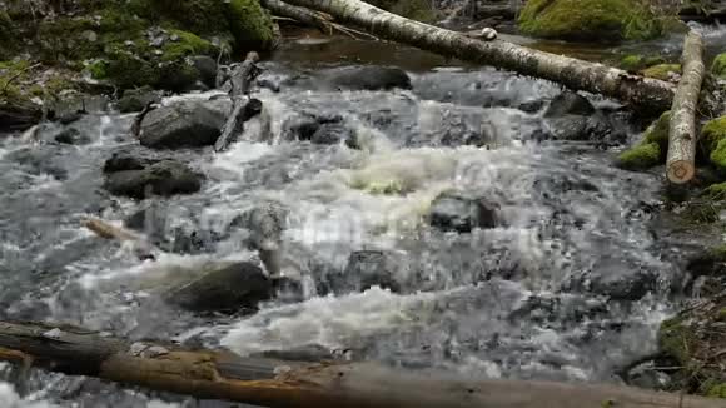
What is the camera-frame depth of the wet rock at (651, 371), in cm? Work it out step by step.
Edges: (624, 372), (679, 376)
Physical size across the view ≈ 37.6 cm
Size in the image = √((679 - 624)² + (376 - 372)²) = 55 px
Focal length ≈ 740 px
Distance from the camera = focal length × physical size / size in the image = 740 × 37.6 / 55 = 505.9 cm
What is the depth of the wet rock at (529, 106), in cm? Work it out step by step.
Edges: (517, 108), (545, 103)
Physical size across the view ≈ 40.5 cm
Size in the image = √((545 - 517)² + (108 - 103)²) = 28 px
Distance from the camera = focal length × physical size / size in the image = 740 × 40.5 / 28 = 1070.4 cm
